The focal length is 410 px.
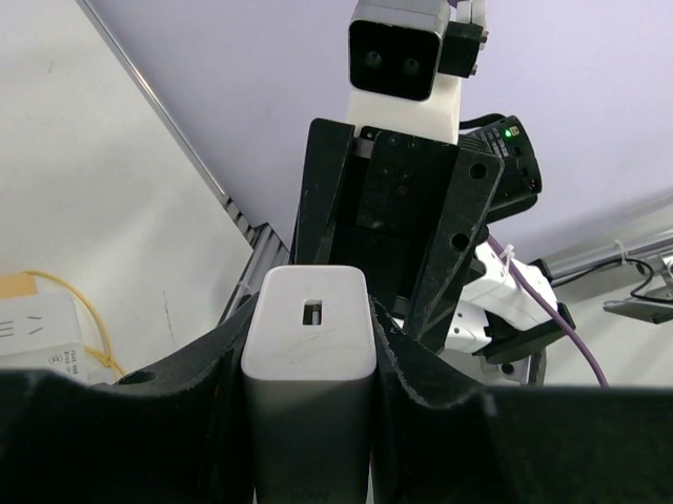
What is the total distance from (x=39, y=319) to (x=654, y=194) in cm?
85.7

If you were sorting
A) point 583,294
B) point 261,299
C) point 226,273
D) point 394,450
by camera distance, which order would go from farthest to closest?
point 583,294
point 226,273
point 261,299
point 394,450

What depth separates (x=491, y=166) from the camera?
0.182 m

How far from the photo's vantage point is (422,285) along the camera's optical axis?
174 mm

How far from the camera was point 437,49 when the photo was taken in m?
0.177

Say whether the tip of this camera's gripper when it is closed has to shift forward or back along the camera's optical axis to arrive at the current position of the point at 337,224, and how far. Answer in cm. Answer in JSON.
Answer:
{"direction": "forward", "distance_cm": 6.6}

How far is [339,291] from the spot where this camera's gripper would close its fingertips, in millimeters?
30

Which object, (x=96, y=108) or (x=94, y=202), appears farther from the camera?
(x=96, y=108)

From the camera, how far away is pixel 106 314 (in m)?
0.390

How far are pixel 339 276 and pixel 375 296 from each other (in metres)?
0.092

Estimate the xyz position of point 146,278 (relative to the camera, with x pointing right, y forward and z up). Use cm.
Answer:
(-20.7, 45.1, -2.7)

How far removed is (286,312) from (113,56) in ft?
1.908

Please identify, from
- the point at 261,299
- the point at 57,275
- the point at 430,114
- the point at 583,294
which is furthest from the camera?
the point at 583,294

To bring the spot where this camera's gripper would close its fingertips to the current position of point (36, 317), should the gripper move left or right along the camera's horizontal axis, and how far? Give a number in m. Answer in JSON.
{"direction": "left", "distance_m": 0.176}

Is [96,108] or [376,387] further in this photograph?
[96,108]

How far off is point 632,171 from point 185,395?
0.806 meters

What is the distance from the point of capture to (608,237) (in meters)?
0.731

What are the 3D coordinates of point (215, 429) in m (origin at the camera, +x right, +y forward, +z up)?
(-0.023, 0.077, -0.033)

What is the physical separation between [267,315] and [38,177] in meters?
0.380

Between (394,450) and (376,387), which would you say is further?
(376,387)

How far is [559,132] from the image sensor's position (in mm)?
636

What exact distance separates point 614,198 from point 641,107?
0.156m

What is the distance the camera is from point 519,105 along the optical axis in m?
0.619

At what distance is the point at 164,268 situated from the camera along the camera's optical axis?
482mm

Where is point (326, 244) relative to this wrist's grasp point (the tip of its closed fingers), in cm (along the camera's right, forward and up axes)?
(0.2, 4.0, 2.3)

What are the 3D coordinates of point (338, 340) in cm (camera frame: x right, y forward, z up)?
(0.1, 10.0, -2.1)

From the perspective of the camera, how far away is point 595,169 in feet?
2.195
